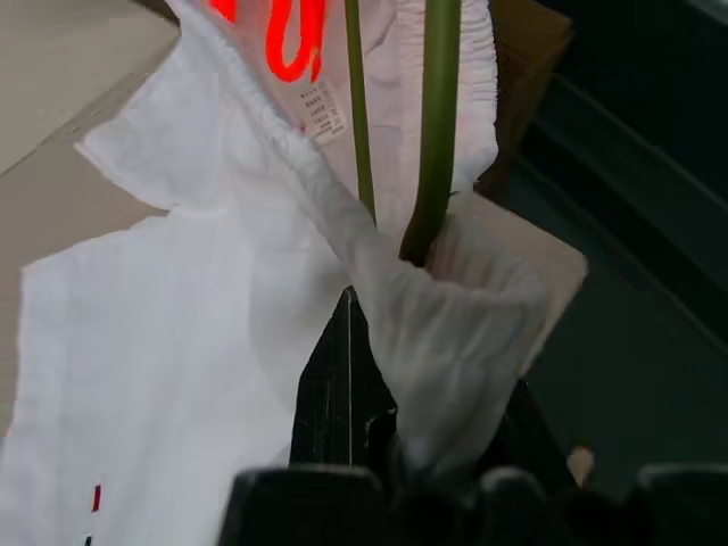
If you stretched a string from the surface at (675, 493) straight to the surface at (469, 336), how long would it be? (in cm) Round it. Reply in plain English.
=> As the crow flies, the surface at (675, 493) to the surface at (469, 336) is 3cm.
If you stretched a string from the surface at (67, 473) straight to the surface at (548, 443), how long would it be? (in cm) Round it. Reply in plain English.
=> As the crow flies, the surface at (67, 473) to the surface at (548, 443) is 27cm.
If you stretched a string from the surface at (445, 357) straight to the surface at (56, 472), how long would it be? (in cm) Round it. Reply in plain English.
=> As the crow flies, the surface at (445, 357) to the surface at (56, 472) is 27cm.
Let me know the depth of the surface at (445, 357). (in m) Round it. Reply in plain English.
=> Measured from the camera, the surface at (445, 357) is 0.07m away.
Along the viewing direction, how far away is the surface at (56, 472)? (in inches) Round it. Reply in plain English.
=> The surface at (56, 472) lies at roughly 10in from the camera.
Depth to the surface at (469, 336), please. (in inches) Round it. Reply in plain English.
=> From where the picture was taken, the surface at (469, 336) is about 3in away.
